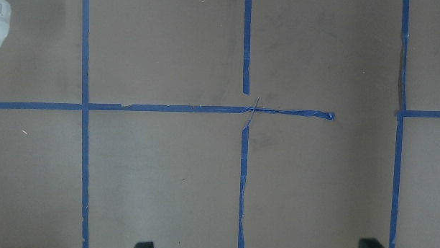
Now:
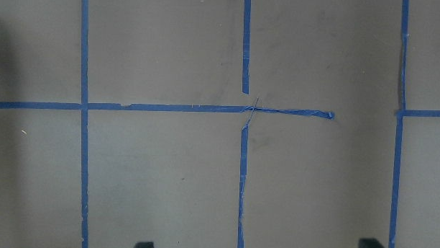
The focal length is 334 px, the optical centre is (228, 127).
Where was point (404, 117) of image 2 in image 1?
[404, 118]
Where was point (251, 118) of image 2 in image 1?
[251, 119]
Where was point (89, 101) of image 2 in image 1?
[90, 101]
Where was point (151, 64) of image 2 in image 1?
[151, 65]
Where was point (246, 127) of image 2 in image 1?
[246, 127]
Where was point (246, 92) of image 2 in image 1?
[247, 93]
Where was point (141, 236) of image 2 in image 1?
[141, 237]
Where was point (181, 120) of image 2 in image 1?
[182, 120]
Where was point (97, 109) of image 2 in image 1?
[98, 110]
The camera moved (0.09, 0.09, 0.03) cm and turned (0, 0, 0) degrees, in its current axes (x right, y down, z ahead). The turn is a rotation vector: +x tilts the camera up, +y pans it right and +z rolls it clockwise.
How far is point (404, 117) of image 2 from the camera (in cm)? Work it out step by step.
Match in image 1: (404, 118)
Lens distortion: small
Without the rotation = (404, 118) rotated by (0, 0, 0) degrees = (404, 118)
Parallax in y = 118 - 117 = 1 px, too small to triangulate
Depth ≈ 50.9 cm
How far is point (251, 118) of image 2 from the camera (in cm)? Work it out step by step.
Match in image 1: (251, 119)
Lens distortion: small
Without the rotation = (251, 119) rotated by (0, 0, 0) degrees = (251, 119)
Parallax in y = 119 - 118 = 1 px, too small to triangulate
Depth ≈ 50.8 cm
